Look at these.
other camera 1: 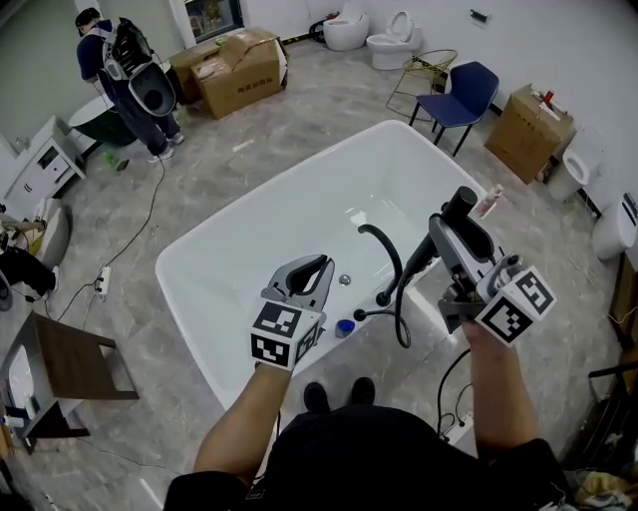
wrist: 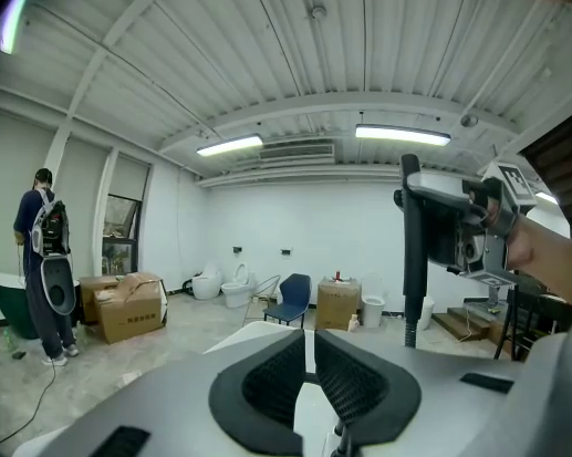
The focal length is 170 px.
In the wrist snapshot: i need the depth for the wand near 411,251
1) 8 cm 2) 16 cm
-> 2
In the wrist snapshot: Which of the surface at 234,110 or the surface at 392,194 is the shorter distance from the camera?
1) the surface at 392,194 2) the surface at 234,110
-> 2
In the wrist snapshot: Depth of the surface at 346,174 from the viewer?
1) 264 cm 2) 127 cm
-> 1
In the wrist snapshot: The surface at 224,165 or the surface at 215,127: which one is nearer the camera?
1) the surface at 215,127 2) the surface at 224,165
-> 1
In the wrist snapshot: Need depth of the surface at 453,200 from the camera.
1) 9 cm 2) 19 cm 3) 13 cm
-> 3
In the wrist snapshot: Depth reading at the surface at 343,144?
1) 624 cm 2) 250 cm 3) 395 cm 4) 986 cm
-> 2
